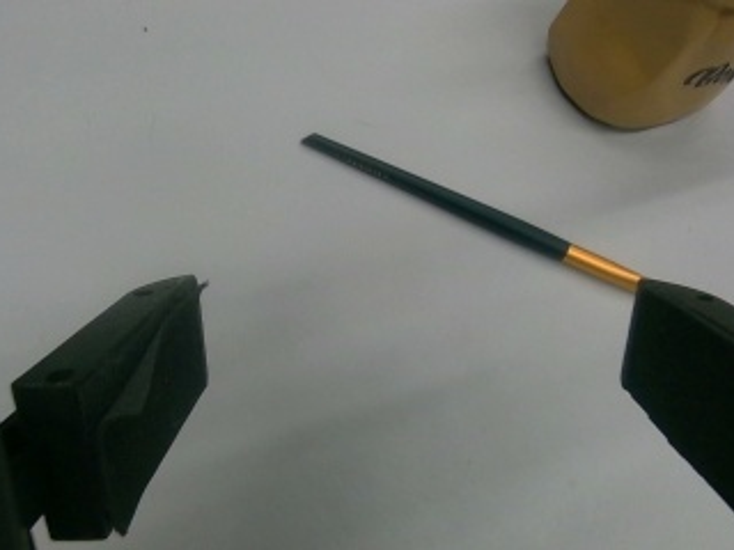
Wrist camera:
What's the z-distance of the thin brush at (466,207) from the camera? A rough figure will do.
19 cm or so.
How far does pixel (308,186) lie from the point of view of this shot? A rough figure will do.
Somewhere near 19 cm.
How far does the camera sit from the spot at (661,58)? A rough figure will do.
The camera is 19 cm from the spot at (661,58).
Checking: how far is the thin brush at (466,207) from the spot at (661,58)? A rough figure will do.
My estimate is 9 cm.
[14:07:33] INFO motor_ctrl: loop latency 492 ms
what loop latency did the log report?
492 ms
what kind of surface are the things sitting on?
a plain whitish surface
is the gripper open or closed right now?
it's open, with a wide gap between the two fingers.
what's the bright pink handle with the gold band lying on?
the handle with the gold band isn't pink, it's a dark green or blackish colour, and it's lying on a plain pale surface.
